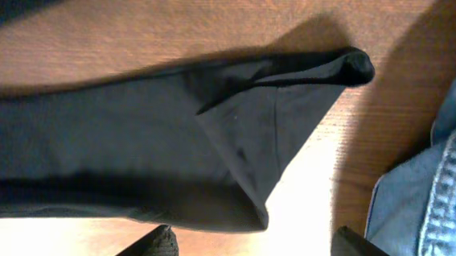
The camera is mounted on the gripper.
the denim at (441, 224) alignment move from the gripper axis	4.4in to the right, 1.5in down.
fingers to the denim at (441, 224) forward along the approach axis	2.0in.
